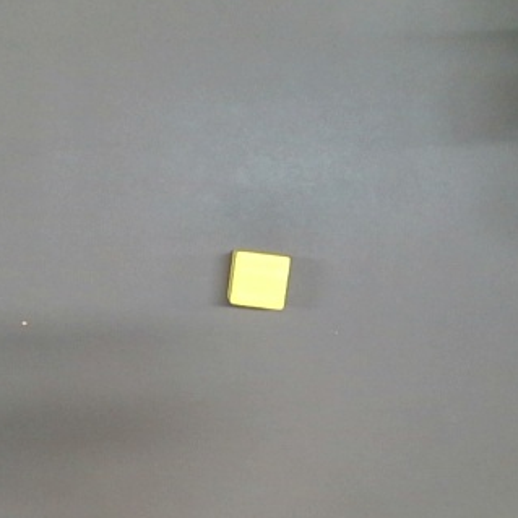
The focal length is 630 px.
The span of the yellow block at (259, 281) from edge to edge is 52 mm.
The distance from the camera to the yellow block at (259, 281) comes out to 581 mm.
